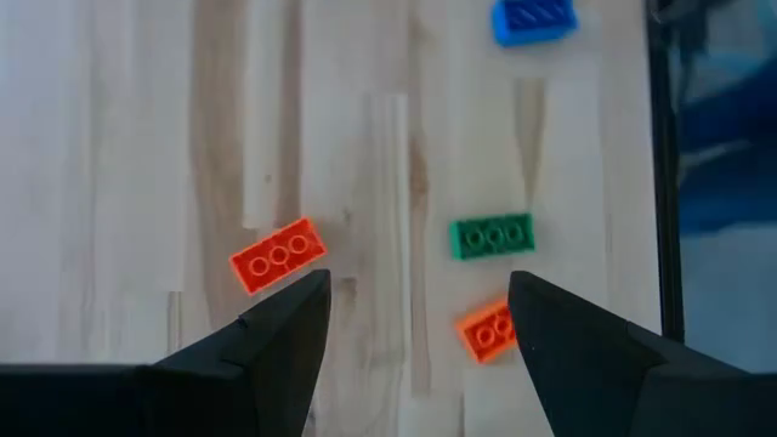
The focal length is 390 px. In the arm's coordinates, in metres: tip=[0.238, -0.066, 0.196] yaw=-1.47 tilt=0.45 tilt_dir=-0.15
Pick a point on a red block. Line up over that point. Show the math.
Red block: pixel (278, 254)
Where the gripper would land: (373, 269)
Gap right in the image ≈ -0.073 m
Gap up in the image ≈ 0.012 m
Image right, in the arm's axes = (cos(yaw), sin(yaw)) = (cos(-1.47), sin(-1.47)) = (0.101, -0.995)
Image up, in the arm's axes = (-sin(yaw), cos(yaw)) = (0.995, 0.101)
Move = gap right × image right + gap up × image up = -0.073 × (0.101, -0.995) + 0.012 × (0.995, 0.101) = (0.005, 0.074) m
Target = tip + move = (0.238, -0.066) + (0.005, 0.074) = (0.243, 0.008) m
Distance to move = √(0.005² + 0.074²) = 0.074 m
Lined up already (within 0.02 m)? 0.074 ≥ 0.02, so no
